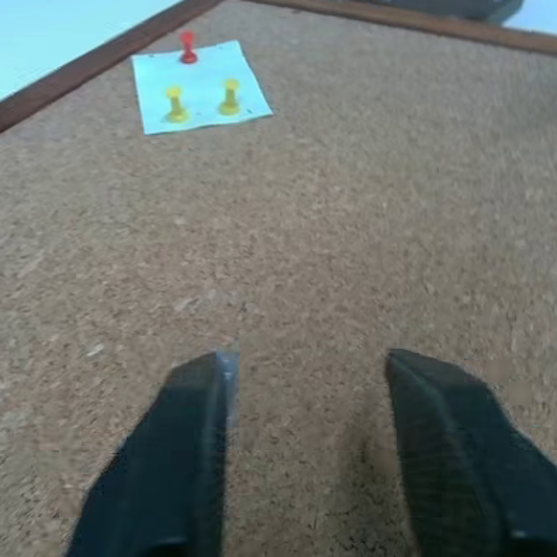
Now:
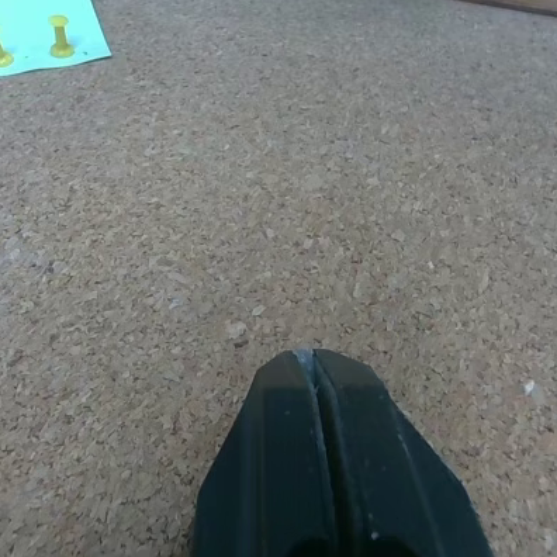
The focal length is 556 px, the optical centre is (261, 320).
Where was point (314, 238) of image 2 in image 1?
[471, 295]
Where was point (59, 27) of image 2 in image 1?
[231, 89]
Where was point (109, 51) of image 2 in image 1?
[269, 110]
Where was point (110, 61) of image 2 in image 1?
[271, 119]
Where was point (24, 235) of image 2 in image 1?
[218, 277]
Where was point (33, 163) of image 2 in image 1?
[216, 212]
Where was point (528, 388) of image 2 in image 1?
out of view
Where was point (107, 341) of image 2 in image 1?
[299, 375]
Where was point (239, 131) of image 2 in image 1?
[394, 190]
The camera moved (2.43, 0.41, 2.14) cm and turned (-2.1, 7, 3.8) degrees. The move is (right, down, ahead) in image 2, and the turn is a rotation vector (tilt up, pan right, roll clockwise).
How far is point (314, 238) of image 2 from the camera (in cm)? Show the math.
Match in image 1: (471, 295)
Lens distortion: small
Without the rotation = (471, 295) rotated by (2.1, -7, -3.8) degrees = (394, 265)
Disparity in x = 394 − 314 = 80 px
Pixels from centre = 394 − 261 = 133 px
Depth = (focal length × move right − pixels from centre × move ahead) ÷ disparity = (556 × 2.43 − 133 × 2.14) ÷ 80 = (1351.08 − 284.62) ÷ 80 = 1066.46 ÷ 80 = 13.3 cm
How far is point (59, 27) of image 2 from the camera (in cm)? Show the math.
Match in image 1: (231, 89)
Lens distortion: too large to triangulate
Estimated depth ≈ 18.5 cm
